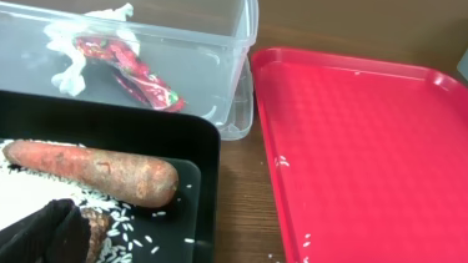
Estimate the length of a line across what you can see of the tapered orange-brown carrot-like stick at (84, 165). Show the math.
Real size ≈ 13.0 cm
Opposite edges: (5, 146), (176, 189)
Apparent size = √((176 − 5)² + (189 − 146)²) = 176 px
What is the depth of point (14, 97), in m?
0.306
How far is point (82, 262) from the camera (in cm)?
9.5
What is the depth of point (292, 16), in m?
0.623
